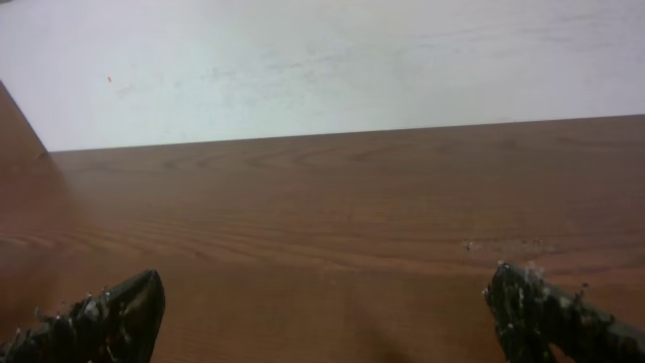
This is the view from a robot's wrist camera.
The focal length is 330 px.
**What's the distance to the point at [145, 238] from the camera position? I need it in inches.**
~17.3 inches.

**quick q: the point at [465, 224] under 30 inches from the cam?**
Yes.

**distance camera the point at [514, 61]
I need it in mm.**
~510 millimetres.

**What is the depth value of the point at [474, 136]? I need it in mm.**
~515 millimetres.

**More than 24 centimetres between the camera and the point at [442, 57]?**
Yes.

